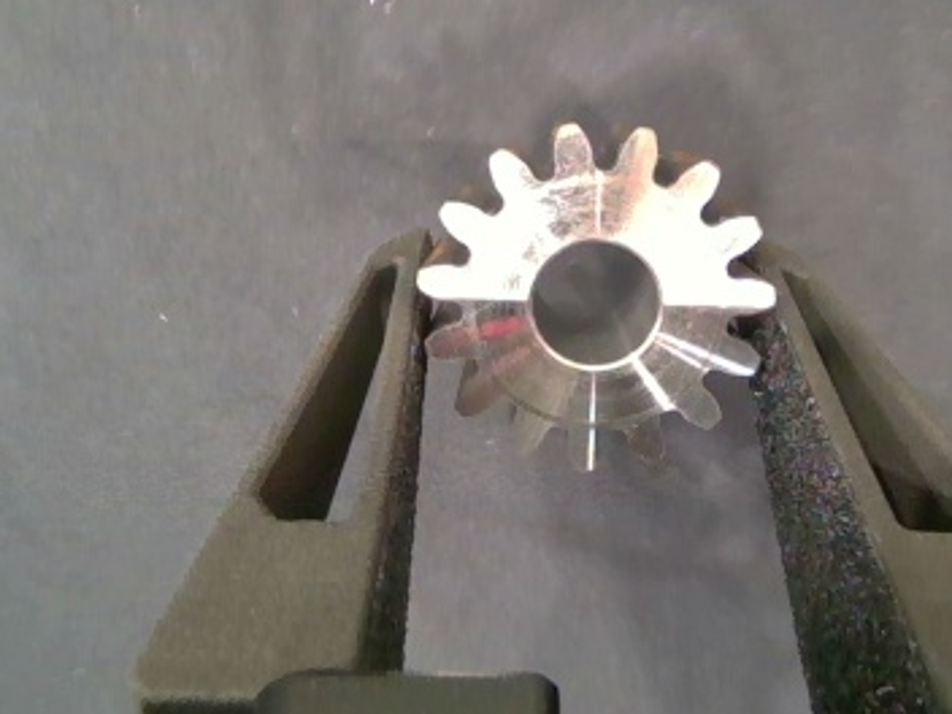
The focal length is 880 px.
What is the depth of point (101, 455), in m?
0.18
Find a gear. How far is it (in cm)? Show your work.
Location: (572, 331)
Edges: (441, 210), (745, 375)
Size in the image = √((745 - 441)² + (375 - 210)²) = 346 px
Real size ≈ 4.2 cm
Depth = focal length · real size / size in the image = 880 · 4.2 / 346 = 10.7 cm
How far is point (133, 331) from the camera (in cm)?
17.4
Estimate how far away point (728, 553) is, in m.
0.18
